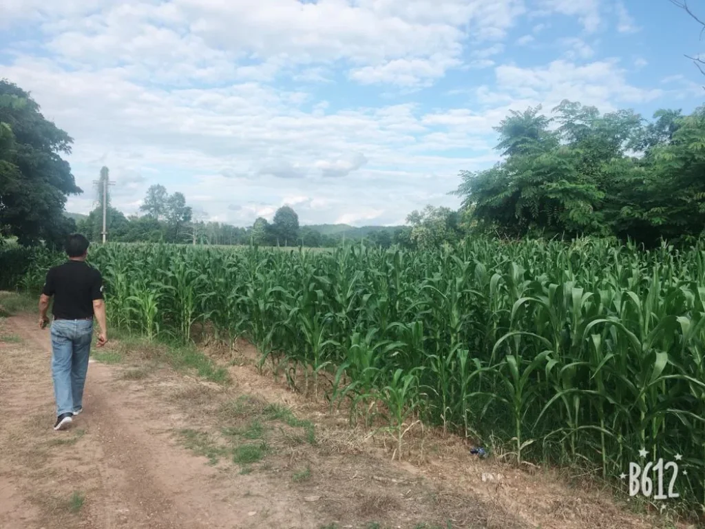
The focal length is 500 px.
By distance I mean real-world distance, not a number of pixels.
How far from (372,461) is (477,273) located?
6.57 ft

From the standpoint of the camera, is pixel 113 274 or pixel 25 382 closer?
pixel 25 382

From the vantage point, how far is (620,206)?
13.7 metres

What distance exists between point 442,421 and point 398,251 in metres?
2.41

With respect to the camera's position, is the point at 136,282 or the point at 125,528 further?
the point at 136,282

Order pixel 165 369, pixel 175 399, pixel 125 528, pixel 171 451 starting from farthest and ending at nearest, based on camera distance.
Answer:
1. pixel 165 369
2. pixel 175 399
3. pixel 171 451
4. pixel 125 528

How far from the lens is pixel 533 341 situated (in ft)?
14.6

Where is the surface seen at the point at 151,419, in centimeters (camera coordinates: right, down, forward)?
(-205, 158, 508)

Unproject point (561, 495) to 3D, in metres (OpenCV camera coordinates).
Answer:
(1.45, 1.61, 3.47)

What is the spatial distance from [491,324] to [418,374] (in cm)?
84

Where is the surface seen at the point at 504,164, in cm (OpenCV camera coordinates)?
(463, -302, 1516)

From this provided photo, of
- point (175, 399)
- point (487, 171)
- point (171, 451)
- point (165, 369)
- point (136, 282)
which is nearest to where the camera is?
point (171, 451)

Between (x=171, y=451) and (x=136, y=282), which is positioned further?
(x=136, y=282)

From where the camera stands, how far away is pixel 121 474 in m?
3.83

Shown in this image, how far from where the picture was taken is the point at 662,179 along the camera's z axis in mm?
12156

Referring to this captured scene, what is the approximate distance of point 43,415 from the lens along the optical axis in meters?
5.10

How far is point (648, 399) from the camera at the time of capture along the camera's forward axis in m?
3.43

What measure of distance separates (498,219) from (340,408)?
1153 cm

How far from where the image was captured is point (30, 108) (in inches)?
640

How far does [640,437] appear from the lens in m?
3.36

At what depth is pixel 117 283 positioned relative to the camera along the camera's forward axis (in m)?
10.2

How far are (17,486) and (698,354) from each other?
470 centimetres

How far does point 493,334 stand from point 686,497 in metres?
1.82
